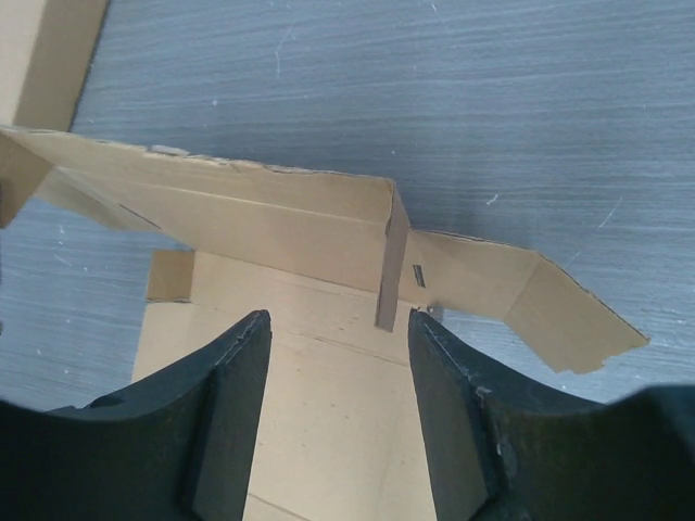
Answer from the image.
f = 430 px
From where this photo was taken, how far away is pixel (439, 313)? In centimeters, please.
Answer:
38.7 cm
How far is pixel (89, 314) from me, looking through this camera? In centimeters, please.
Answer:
53.1 cm
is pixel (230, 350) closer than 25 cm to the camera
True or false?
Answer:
true
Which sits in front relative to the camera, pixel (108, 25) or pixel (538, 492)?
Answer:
pixel (538, 492)
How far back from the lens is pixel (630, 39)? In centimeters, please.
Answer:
34.1 cm
